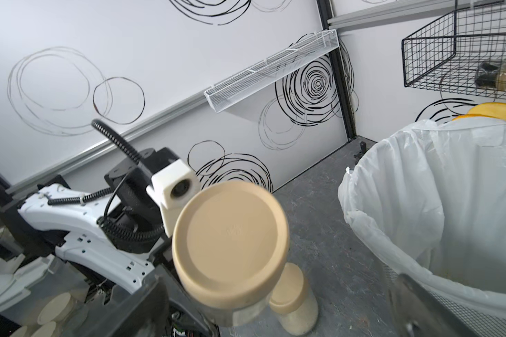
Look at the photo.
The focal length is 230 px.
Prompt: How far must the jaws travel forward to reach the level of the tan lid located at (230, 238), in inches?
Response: Still 2.3 inches.

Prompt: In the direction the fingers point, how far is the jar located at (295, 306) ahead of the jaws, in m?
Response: Still 0.190 meters.

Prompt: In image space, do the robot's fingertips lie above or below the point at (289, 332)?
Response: In the image, the robot's fingertips are above the point at (289, 332).

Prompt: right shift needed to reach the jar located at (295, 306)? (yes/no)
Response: Yes

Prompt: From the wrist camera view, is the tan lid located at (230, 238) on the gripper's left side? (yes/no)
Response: Yes

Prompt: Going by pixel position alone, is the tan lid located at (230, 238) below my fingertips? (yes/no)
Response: No.

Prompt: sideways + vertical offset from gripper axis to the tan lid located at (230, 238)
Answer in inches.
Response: Go 1.4 inches to the left and 1.3 inches down.

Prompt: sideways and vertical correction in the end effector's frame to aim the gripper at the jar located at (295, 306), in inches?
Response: The alignment correction needed for the jar located at (295, 306) in the gripper frame is 0.9 inches to the right and 12.5 inches down.

